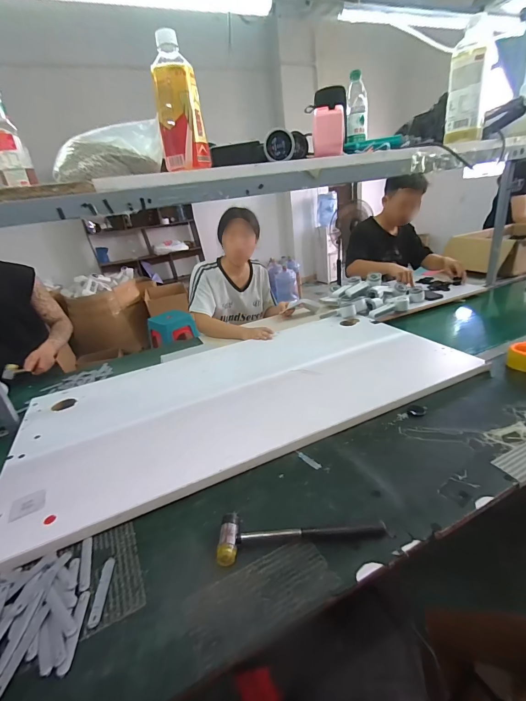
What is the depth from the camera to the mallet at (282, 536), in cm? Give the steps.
Edge pixels: (216, 557), (384, 523)
Physical size across the line of sight ≈ 26.8 cm
Apparent size = √((384 - 216)² + (557 - 523)²) = 171 px
Focal length ≈ 330 px
Distance from the camera = focal length × physical size / apparent size = 330 × 26.8 / 171 = 51.7 cm
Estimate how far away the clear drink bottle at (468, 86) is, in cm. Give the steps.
Edge pixels: (479, 13), (460, 142)
Physical size across the line of sight ≈ 29.4 cm
Apparent size = √((479 - 460)² + (142 - 13)²) = 130 px
Distance from the camera = focal length × physical size / apparent size = 330 × 29.4 / 130 = 74.6 cm
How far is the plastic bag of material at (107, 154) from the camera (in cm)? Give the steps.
Edge pixels: (54, 161), (162, 147)
Physical size across the line of sight ≈ 17.7 cm
Apparent size = √((162 - 54)² + (161 - 147)²) = 109 px
Distance from the camera = focal length × physical size / apparent size = 330 × 17.7 / 109 = 53.6 cm
